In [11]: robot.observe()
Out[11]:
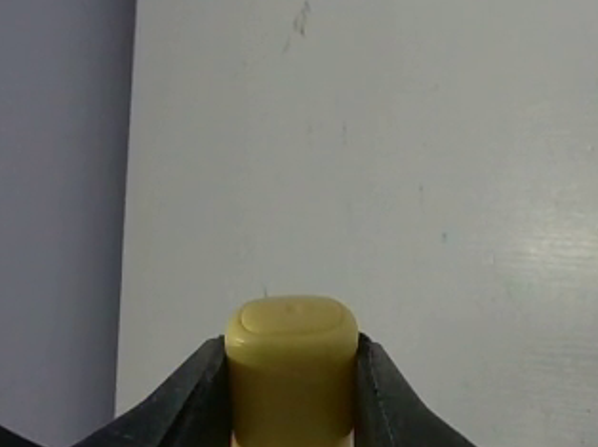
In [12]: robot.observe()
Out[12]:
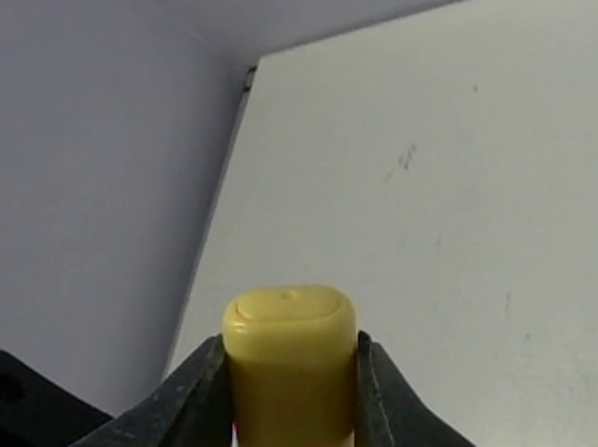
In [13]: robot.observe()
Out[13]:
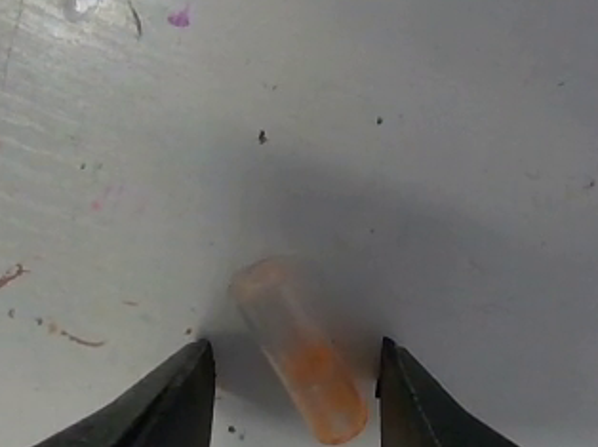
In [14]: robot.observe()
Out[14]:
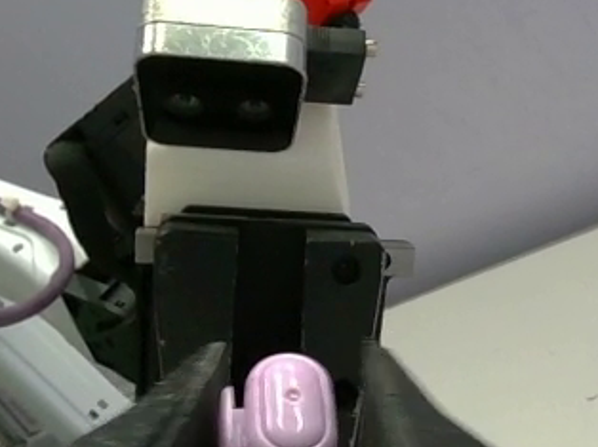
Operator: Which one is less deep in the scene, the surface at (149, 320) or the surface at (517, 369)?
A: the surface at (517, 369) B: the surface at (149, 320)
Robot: B
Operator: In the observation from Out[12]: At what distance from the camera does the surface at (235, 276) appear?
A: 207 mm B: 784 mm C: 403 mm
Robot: B
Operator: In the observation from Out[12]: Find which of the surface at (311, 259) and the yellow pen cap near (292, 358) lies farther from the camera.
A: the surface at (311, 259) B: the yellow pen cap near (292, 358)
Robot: A
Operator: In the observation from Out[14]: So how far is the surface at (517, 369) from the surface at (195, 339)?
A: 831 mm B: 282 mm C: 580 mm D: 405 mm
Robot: C
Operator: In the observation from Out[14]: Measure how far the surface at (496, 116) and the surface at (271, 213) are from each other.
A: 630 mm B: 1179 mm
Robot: A
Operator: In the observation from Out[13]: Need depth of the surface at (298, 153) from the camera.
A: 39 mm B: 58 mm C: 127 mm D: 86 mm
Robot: C
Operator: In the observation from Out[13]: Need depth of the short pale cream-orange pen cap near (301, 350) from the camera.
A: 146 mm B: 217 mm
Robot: A
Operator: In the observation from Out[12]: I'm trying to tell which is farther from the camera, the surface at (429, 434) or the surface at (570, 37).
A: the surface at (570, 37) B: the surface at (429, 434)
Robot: A
